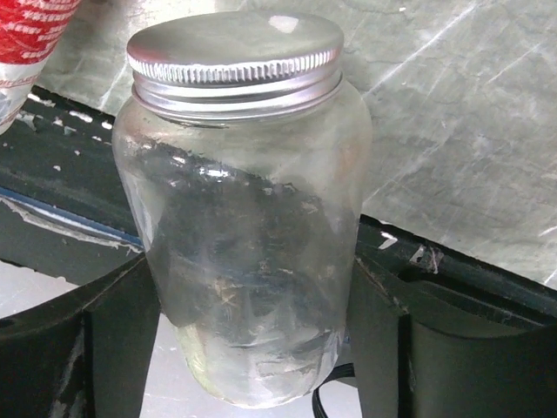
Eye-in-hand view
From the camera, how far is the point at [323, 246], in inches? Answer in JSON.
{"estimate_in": 4.2}
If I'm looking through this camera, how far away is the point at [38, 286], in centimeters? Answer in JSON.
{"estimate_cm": 23.0}
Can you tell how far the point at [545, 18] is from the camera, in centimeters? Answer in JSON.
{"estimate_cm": 11.4}
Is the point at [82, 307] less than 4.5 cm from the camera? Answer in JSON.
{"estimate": false}
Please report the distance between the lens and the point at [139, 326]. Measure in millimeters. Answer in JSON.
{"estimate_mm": 115}
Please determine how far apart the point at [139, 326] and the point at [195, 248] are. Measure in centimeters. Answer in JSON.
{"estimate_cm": 3.6}
